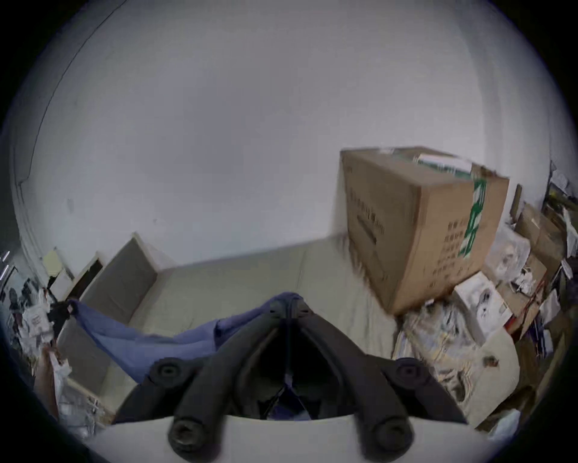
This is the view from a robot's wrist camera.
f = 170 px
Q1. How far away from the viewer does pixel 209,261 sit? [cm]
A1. 114.2 cm.

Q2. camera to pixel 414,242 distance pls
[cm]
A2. 37.0 cm.

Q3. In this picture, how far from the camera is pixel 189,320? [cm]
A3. 70.8 cm.

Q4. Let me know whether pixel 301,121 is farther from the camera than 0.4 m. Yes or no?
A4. Yes.

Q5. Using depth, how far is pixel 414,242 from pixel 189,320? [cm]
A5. 100.3 cm.

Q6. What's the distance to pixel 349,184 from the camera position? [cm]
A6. 76.1 cm.

